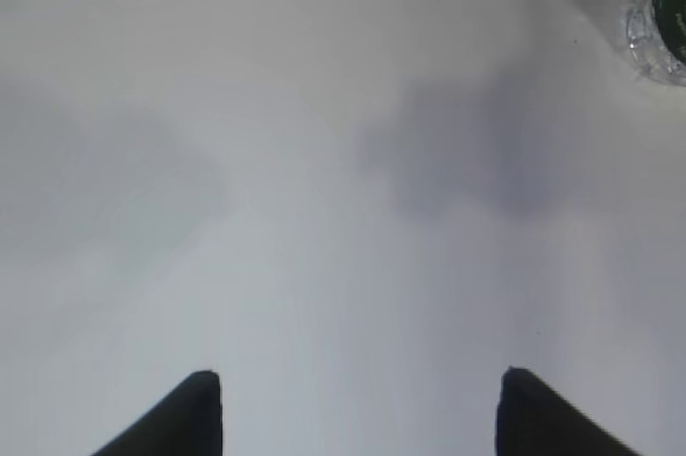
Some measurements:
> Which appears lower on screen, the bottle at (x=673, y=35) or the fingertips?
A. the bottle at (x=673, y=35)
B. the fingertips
B. the fingertips
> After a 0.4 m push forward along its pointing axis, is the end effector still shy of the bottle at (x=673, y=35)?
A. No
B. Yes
A. No
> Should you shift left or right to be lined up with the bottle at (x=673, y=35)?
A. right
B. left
A. right
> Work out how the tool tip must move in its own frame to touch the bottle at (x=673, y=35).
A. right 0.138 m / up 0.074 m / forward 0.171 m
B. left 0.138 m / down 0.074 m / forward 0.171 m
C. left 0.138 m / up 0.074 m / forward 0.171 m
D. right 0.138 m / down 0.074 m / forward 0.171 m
A. right 0.138 m / up 0.074 m / forward 0.171 m
